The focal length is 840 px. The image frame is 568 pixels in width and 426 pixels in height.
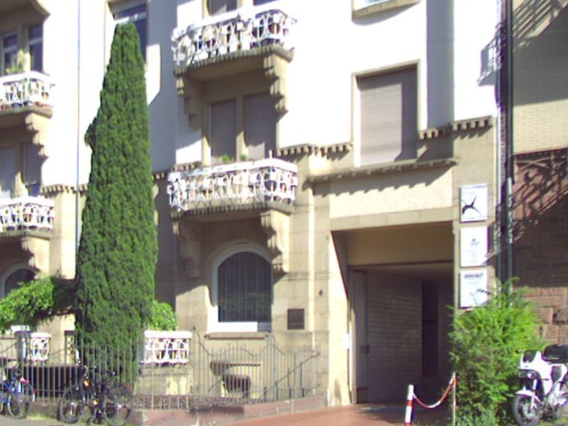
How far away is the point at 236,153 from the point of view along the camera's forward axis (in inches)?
811

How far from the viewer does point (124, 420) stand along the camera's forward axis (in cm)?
1415

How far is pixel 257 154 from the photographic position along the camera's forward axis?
67.5 feet

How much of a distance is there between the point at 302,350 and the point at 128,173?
19.3 ft

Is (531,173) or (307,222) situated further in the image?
(307,222)

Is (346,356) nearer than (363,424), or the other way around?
(363,424)

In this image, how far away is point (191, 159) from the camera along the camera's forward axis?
2126 cm

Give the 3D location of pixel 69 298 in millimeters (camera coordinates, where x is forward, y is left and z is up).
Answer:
(16645, 4370, -1649)

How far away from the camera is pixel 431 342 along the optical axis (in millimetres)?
25289

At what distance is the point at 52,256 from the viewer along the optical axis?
23.3 meters

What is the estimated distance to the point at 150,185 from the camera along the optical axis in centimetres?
1630

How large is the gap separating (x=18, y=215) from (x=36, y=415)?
10122 millimetres

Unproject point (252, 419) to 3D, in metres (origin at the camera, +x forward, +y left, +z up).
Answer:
(15.81, 0.60, -3.82)

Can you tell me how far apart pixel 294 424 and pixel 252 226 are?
6344 mm

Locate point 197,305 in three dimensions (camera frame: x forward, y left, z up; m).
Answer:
(20.62, 2.14, -2.20)

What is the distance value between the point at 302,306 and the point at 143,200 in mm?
5047

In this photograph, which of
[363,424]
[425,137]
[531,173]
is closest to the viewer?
[363,424]

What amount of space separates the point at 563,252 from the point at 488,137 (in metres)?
2.64

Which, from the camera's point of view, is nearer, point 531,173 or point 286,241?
point 531,173

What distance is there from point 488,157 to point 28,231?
1255cm

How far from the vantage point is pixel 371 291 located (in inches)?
834

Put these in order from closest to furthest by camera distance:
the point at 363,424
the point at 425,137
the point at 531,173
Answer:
the point at 363,424 → the point at 531,173 → the point at 425,137

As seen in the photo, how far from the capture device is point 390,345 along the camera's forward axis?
22007 mm
